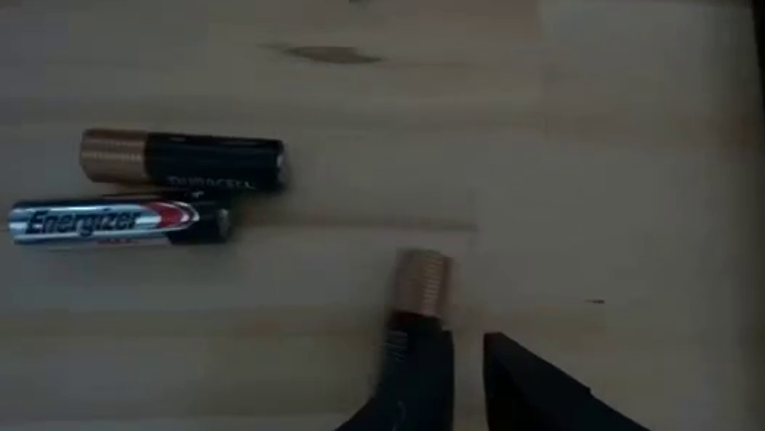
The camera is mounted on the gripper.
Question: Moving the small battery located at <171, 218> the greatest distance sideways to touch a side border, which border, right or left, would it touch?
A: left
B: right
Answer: B

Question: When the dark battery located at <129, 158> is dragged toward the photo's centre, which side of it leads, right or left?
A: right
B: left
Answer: A

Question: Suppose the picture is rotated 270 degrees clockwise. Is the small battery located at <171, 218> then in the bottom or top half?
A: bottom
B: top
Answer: A

